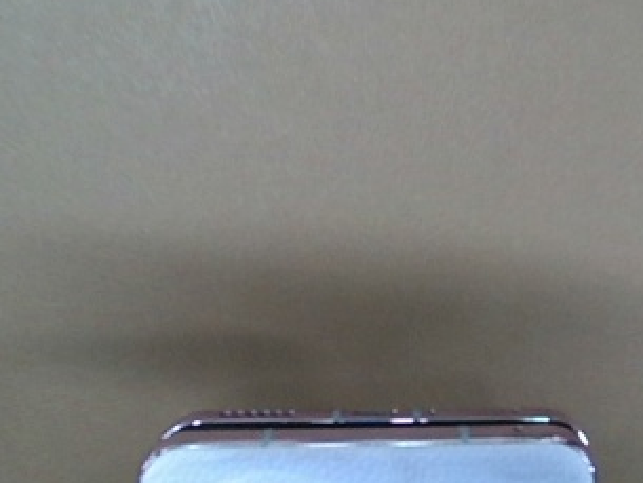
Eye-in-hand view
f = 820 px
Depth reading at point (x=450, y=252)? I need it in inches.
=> Roughly 7.6 inches
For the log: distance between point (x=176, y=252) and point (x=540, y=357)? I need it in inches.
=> Roughly 3.6 inches
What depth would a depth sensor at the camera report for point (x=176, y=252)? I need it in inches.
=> Roughly 7.6 inches
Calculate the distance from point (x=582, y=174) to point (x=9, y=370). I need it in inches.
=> Roughly 5.6 inches
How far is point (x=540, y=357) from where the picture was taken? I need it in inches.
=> Roughly 7.8 inches
